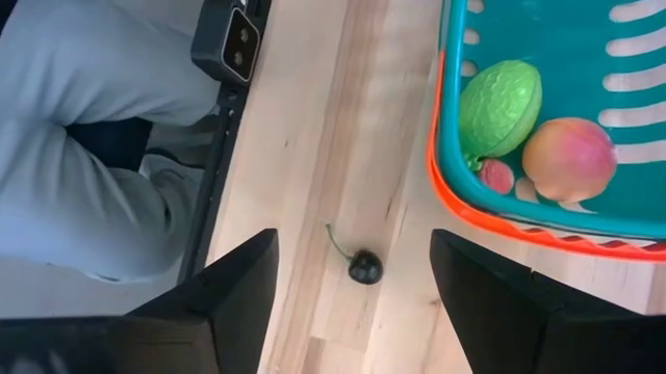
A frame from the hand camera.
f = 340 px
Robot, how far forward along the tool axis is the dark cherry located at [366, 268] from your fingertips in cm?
Around 10.9 centimeters forward.
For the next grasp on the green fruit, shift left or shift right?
Right, judging by the image.
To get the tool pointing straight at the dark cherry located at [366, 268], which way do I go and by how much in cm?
It needs 1.4 centimeters right and 8.3 centimeters down.
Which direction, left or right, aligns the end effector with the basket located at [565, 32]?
Right for the basket.
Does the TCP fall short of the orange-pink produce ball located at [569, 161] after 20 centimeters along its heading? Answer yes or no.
no
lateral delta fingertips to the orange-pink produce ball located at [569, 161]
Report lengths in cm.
About 13.8 centimeters right, I think.
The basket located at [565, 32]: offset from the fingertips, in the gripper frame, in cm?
Move 16.3 centimeters right, 7.6 centimeters up and 17.9 centimeters forward.
